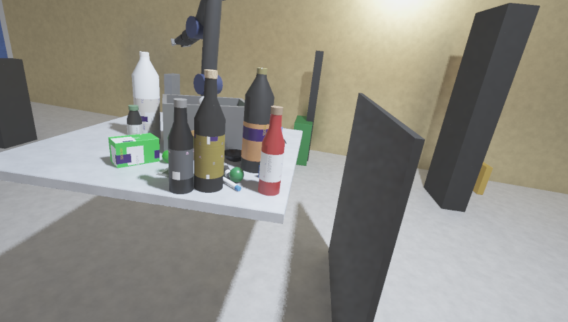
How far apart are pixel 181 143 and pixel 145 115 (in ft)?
1.54

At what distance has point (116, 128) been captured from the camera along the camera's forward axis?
1.18 metres

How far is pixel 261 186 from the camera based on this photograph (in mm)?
765

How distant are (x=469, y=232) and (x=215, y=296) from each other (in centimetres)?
185.3

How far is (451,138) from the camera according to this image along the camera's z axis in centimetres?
243.0

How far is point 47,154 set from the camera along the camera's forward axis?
860mm

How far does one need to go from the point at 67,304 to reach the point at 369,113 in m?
1.45

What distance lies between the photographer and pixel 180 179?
0.71 metres

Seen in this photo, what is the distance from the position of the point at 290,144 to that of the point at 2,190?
2.11 meters

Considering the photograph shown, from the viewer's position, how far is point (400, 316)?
132.9 centimetres

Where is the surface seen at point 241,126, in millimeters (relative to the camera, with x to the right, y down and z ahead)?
(-151, -122, 1026)

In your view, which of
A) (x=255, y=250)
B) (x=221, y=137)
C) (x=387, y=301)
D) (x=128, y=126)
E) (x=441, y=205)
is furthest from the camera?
(x=441, y=205)

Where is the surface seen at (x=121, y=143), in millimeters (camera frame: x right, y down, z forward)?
(-457, -49, 810)

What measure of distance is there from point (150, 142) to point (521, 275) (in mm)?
2117

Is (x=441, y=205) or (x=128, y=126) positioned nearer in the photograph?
(x=128, y=126)

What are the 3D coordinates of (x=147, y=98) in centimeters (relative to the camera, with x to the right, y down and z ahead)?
(-48.6, -22.4, 102.9)

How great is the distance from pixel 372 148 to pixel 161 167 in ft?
2.19

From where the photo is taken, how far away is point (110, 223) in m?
1.75

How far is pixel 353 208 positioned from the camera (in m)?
1.13

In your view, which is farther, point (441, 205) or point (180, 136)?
point (441, 205)

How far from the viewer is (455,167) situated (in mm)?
2304

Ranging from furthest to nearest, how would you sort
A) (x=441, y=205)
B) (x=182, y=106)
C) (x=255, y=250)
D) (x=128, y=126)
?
(x=441, y=205) > (x=255, y=250) > (x=128, y=126) > (x=182, y=106)

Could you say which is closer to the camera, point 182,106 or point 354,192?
point 182,106
